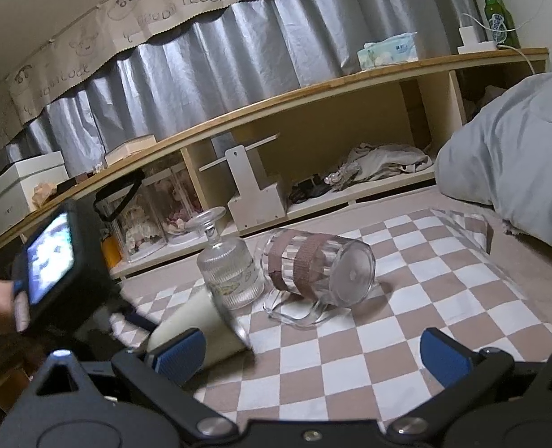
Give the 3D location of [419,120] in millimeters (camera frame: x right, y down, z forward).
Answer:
(449, -340, 967)

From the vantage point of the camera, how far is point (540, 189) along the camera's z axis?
36.1cm

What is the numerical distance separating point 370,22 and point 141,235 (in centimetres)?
101.3

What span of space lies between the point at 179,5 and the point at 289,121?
1.874ft

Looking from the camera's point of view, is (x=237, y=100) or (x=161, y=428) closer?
(x=161, y=428)

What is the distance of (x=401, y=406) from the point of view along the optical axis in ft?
0.674

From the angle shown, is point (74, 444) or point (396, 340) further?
point (396, 340)

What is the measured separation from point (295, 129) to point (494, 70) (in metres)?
0.717

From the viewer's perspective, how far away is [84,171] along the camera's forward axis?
1125mm

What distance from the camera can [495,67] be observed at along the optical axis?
2.833 ft

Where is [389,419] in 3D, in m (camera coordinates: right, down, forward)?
(0.078, 0.139, 0.199)

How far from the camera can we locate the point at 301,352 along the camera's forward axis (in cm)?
30.6

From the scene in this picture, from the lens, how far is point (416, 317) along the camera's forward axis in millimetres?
287

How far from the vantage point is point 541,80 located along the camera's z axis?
44.2 cm

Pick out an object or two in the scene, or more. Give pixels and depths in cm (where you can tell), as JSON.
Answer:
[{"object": "clear glass pitcher", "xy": [317, 266]}, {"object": "lit screen", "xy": [51, 262]}, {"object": "upright ribbed glass jar", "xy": [230, 271]}, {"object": "checkered cloth", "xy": [398, 313], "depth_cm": 30.3}]

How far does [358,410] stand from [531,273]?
0.348 meters

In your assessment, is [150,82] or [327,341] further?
[150,82]

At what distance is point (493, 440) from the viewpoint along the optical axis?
40mm
